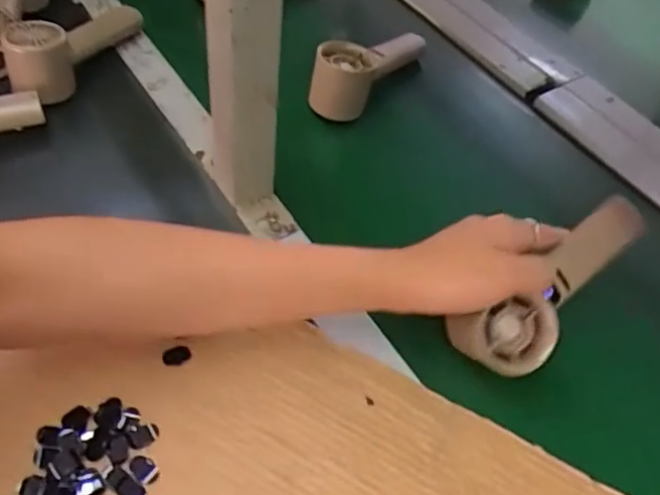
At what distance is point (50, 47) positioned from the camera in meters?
0.556

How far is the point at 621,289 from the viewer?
2.028 feet

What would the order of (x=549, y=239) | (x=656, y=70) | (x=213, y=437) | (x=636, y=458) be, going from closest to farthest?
(x=213, y=437), (x=549, y=239), (x=636, y=458), (x=656, y=70)

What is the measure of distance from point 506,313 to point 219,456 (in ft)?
0.702

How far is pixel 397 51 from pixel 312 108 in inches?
4.85

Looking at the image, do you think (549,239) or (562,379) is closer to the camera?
(549,239)

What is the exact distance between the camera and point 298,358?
453mm

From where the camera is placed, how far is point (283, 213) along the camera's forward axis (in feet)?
1.744

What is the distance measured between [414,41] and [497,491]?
18.67 inches

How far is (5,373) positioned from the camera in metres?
0.410

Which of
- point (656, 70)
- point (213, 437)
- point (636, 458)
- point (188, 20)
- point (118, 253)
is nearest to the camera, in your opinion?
point (118, 253)

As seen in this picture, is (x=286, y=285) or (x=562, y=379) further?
(x=562, y=379)

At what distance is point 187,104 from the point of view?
63.3cm

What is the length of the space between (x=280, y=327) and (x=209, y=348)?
0.173ft

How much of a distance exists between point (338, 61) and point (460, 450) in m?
0.381

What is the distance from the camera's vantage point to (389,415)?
43.4cm

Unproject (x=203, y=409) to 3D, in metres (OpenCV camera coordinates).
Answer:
(-0.085, 0.109, 0.425)

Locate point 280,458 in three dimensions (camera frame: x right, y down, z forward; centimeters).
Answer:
(-3.2, 13.6, 41.1)

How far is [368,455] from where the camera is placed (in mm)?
416

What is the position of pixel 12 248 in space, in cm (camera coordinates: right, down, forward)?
(-17.7, 0.0, 35.1)

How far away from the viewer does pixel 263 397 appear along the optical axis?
43.3 centimetres

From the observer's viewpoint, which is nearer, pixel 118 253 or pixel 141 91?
pixel 118 253

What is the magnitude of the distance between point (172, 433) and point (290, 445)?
0.253 feet
